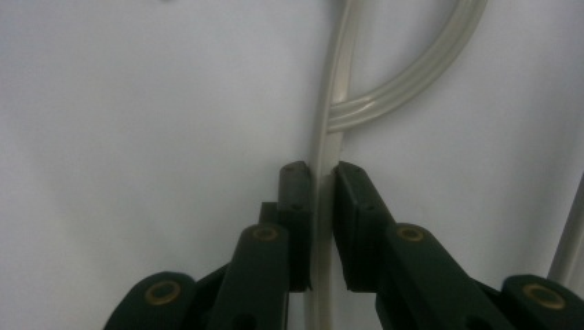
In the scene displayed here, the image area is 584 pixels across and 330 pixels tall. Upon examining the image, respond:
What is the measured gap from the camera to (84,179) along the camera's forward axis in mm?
111

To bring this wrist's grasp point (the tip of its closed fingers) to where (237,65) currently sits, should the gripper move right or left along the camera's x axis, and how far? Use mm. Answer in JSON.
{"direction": "left", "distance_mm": 29}

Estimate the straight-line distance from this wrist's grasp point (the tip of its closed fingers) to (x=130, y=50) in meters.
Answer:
0.087

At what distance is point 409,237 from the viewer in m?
0.065

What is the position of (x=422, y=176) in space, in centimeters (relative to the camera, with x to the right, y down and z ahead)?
(4.9, 0.4, 11.1)

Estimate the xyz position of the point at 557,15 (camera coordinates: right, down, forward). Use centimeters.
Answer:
(10.0, -5.7, 11.2)

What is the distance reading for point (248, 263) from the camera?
5.7 cm

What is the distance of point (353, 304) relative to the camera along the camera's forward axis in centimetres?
10.0

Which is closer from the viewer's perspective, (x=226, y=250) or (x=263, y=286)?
(x=263, y=286)

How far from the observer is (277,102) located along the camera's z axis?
0.367 ft

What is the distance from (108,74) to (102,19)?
21mm

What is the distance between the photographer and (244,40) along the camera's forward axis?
0.369 feet

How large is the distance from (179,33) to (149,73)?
1.9 cm

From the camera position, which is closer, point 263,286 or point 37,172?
point 263,286

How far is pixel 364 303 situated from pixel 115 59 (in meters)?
0.126

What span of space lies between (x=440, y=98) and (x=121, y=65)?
0.395 ft

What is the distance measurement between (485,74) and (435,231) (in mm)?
62

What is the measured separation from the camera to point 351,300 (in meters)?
0.100

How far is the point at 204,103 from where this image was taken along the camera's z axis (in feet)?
0.367

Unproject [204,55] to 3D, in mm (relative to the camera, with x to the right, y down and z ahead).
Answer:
(-33, -42, 112)

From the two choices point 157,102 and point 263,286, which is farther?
point 157,102

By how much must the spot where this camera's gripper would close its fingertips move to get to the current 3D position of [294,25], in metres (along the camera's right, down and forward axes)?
(-0.008, -0.061, 0.000)

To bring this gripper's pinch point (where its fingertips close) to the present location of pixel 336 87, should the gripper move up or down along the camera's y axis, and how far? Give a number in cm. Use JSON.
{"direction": "up", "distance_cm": 3.2}

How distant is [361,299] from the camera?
0.327ft

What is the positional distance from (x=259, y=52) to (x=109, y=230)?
8.7 cm
